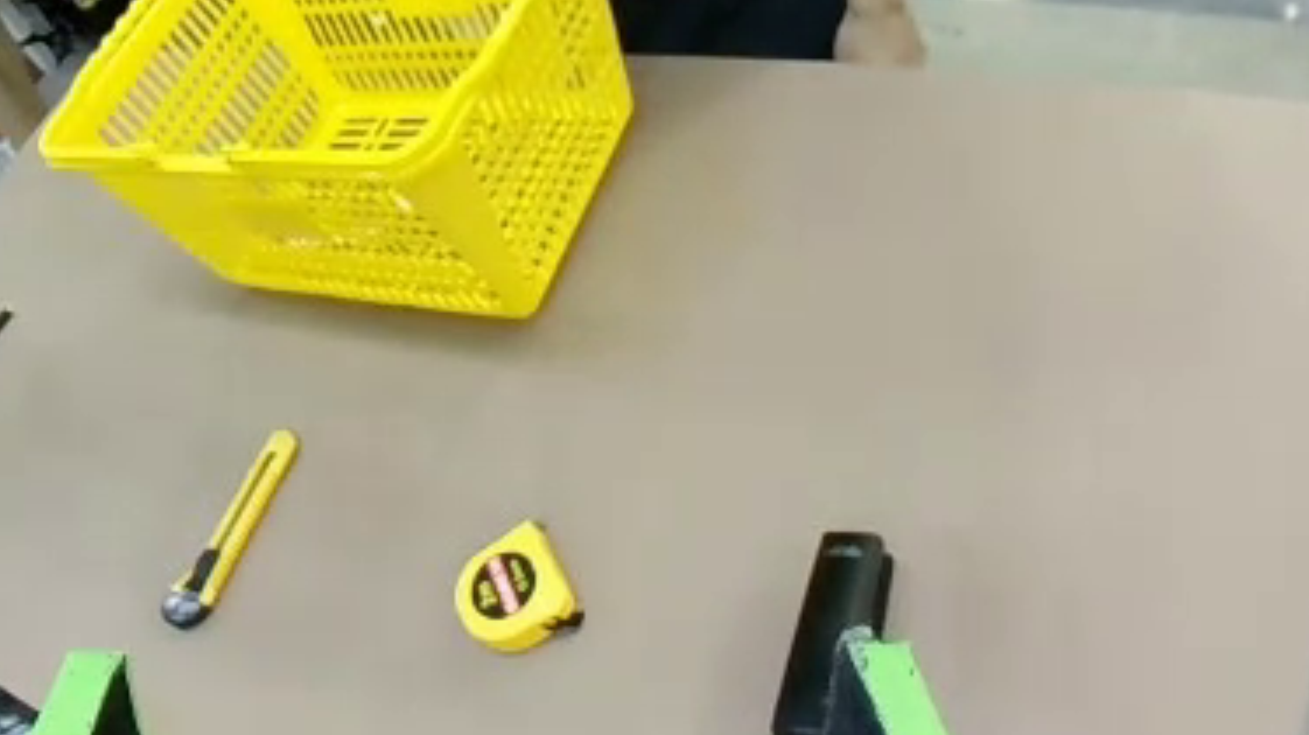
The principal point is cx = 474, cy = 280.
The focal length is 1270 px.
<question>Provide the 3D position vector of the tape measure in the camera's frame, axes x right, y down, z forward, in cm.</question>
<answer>[2.3, 16.5, 64.9]</answer>
